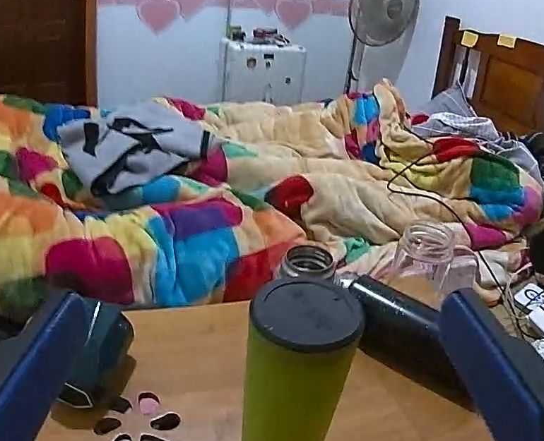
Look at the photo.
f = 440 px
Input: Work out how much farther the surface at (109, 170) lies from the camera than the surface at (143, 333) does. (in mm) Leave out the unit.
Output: 382
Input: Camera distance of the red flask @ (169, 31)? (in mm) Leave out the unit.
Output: red flask not found
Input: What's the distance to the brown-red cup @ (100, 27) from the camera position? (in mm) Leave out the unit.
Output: brown-red cup not found
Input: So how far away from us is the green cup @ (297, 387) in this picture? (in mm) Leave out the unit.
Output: 234
